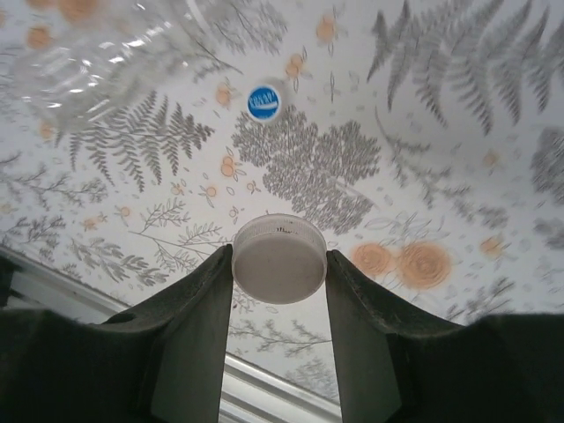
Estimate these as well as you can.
camera to the bench near 459,133 distance pls
A) 25.6 centimetres B) 37.7 centimetres
A

Depth-wise, the whitish cap near 280,260 or the blue cap near 264,101: which comes first?
A) the blue cap B) the whitish cap
B

Which is closer to the camera if you compare point 441,399 and point 65,40?
A) point 441,399 B) point 65,40
A

Estimate how far from the lens point 309,311 is.
A) 65.6 centimetres B) 30.2 centimetres
B

How far is point 271,50 from me, looking through this camera?
A) 27.2 centimetres B) 13.2 centimetres
A

